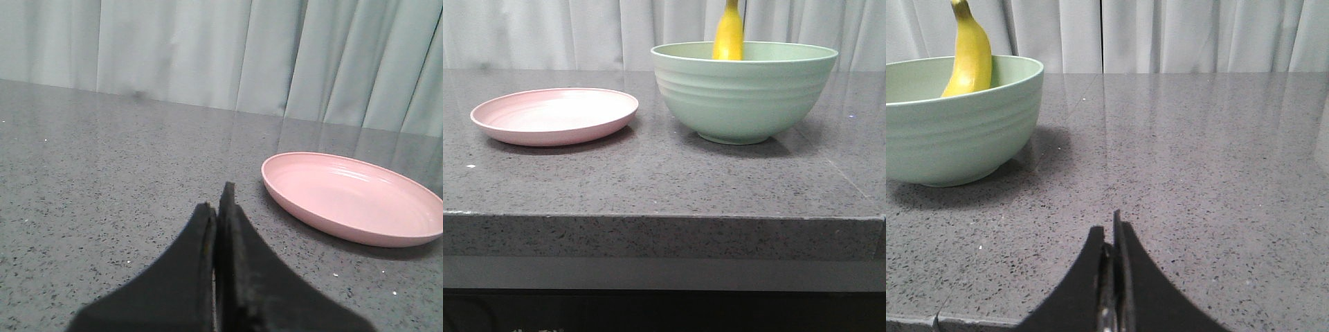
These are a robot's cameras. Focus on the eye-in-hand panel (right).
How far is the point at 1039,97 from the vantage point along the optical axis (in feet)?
1.051

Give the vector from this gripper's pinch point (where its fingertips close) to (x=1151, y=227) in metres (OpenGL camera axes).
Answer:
(0.033, -0.021, -0.142)

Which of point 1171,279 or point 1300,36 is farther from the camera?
point 1300,36

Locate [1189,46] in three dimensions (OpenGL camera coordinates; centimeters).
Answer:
(17.1, 22.9, -70.2)

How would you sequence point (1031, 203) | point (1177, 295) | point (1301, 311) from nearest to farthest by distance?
point (1177, 295) < point (1301, 311) < point (1031, 203)

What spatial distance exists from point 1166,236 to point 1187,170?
0.349 feet

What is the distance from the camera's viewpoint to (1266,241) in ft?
0.792

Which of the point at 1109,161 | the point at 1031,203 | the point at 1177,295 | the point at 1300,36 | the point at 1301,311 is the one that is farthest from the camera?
the point at 1300,36

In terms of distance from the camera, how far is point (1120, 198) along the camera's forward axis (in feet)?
0.972

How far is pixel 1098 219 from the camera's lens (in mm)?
269

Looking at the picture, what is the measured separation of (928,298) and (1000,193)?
0.114 metres

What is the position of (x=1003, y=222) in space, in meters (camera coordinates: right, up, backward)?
(-0.080, -0.051, -0.269)

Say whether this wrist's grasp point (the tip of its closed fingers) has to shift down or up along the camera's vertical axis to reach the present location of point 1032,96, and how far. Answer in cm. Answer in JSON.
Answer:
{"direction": "up", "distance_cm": 8.6}

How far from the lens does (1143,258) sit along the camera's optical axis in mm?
89

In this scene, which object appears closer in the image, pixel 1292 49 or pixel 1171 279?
pixel 1171 279

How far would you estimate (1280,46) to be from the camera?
2.244 feet

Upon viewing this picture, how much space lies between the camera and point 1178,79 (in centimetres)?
67.6

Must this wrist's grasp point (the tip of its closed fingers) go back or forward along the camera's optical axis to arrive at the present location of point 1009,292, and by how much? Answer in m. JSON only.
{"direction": "forward", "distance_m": 0.091}

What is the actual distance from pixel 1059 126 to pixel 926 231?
0.234m

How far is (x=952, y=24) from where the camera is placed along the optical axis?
29.51 inches

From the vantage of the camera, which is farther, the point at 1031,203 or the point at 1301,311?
the point at 1031,203

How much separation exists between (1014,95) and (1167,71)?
1.695 ft

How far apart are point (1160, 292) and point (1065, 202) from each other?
223 millimetres

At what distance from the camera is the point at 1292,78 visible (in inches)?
25.58

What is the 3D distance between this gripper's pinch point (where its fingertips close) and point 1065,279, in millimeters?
39

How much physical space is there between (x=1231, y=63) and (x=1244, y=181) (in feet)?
1.509

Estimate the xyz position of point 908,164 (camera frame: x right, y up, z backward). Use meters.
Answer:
(-0.152, -0.005, -0.265)
